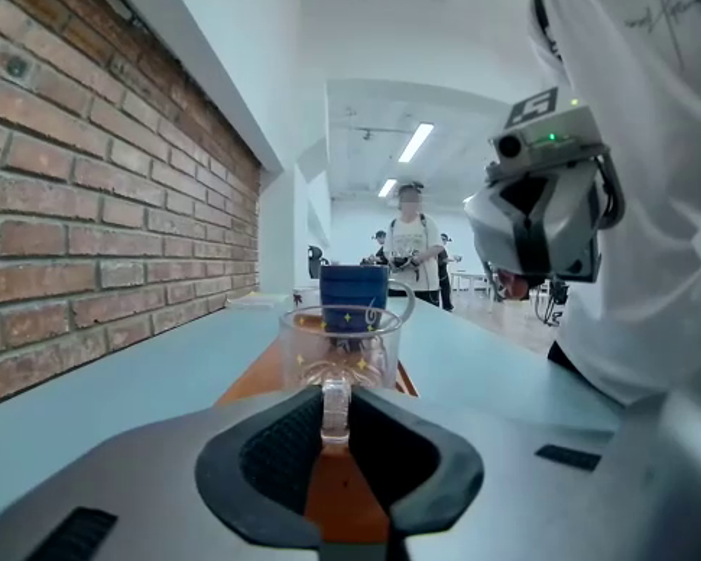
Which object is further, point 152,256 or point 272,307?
point 272,307

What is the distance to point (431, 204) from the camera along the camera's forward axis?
4.69 meters

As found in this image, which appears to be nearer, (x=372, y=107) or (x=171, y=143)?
(x=171, y=143)

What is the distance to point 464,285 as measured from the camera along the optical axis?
4399mm

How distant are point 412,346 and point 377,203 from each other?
461.3cm

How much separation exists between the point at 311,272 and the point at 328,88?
1829 millimetres

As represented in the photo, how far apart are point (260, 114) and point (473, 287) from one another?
15.084 feet

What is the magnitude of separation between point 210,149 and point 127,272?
483 millimetres

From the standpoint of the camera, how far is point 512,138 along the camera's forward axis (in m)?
0.13

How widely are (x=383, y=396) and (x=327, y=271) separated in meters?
0.14

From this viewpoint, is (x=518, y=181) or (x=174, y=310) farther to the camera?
(x=174, y=310)

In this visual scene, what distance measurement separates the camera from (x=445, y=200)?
4.73 metres

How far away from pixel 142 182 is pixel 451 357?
704 mm

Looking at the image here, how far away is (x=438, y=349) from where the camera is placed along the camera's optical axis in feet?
1.34

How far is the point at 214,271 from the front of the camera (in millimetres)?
638

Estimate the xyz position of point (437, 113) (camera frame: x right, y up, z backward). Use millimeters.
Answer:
(1213, 2248, -2470)

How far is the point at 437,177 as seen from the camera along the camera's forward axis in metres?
4.49

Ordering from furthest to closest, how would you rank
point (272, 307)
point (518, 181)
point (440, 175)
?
point (440, 175)
point (272, 307)
point (518, 181)

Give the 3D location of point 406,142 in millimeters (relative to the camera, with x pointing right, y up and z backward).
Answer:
(970, 2290, -3271)

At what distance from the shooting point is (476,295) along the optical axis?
4316mm

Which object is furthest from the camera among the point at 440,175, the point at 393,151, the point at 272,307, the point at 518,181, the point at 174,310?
the point at 440,175

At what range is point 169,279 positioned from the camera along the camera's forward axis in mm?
427

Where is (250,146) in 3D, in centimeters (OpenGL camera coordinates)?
(-39.9, 55.5, -76.0)
